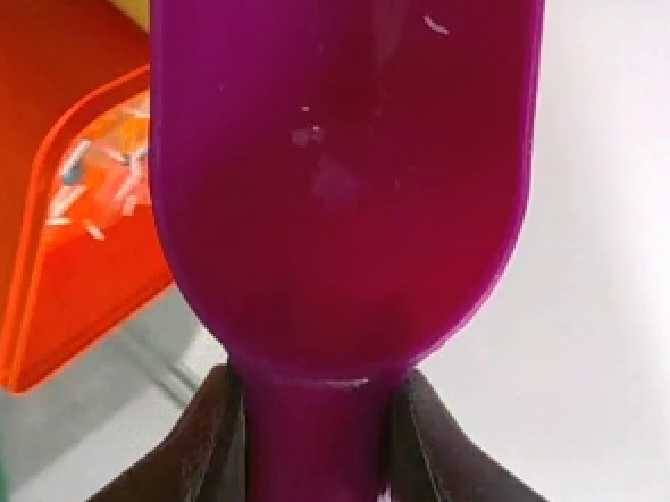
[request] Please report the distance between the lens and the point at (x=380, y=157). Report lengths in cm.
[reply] roughly 12.4cm
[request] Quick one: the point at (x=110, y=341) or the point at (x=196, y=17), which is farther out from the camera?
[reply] the point at (x=110, y=341)
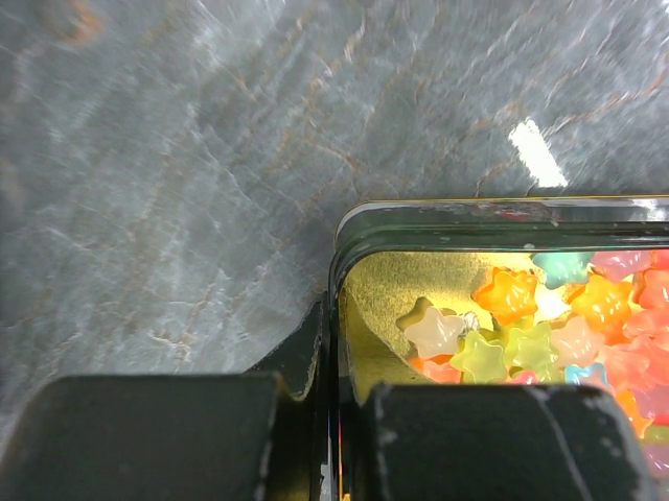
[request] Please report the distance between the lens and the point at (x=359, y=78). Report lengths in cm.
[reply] roughly 16.0cm
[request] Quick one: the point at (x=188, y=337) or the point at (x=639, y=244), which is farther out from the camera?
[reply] the point at (x=188, y=337)
